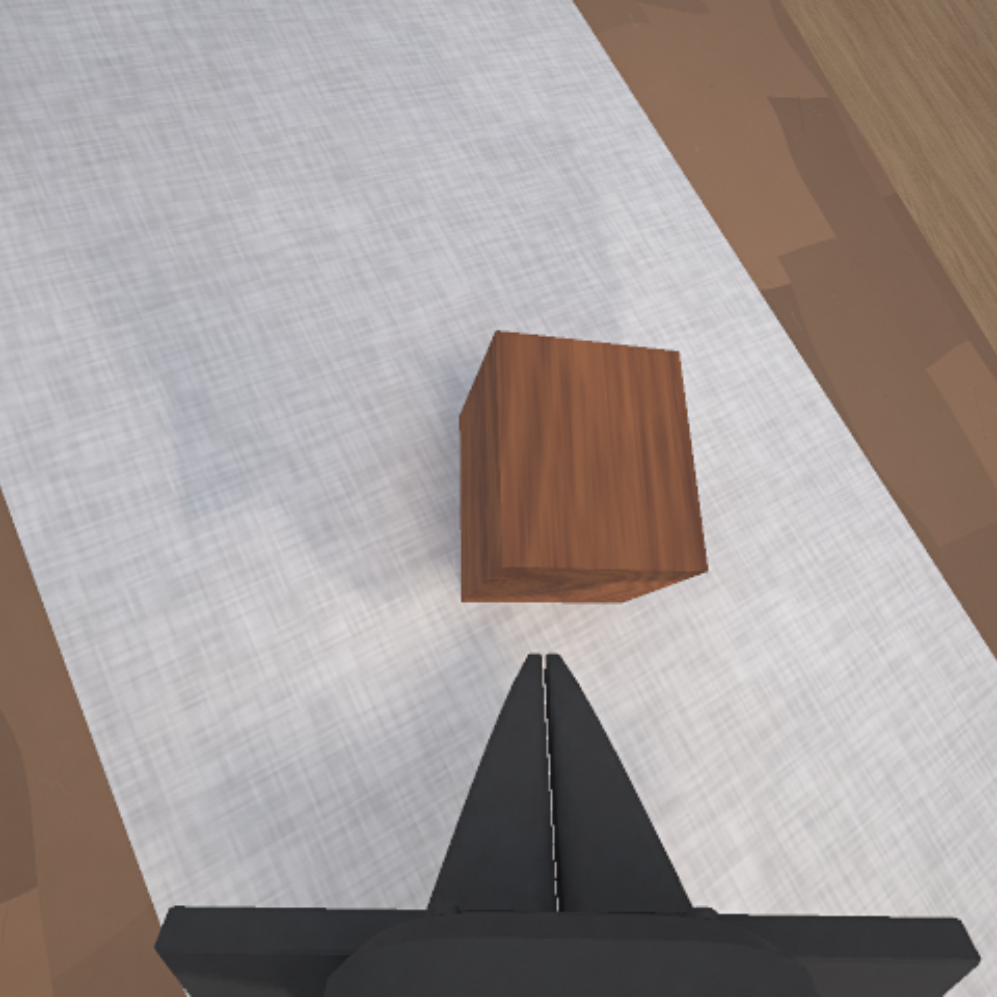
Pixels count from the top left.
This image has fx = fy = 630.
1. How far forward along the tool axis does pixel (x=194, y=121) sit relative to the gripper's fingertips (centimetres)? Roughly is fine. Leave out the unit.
14
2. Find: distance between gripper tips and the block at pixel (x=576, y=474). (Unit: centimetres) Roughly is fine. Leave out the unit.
4
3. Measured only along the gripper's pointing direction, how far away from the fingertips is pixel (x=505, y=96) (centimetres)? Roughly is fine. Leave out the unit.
19
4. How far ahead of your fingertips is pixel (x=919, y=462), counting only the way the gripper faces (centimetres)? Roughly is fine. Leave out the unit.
11
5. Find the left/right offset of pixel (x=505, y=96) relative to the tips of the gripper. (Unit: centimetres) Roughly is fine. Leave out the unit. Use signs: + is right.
-1
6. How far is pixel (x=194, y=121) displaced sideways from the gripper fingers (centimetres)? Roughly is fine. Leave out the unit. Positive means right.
-11
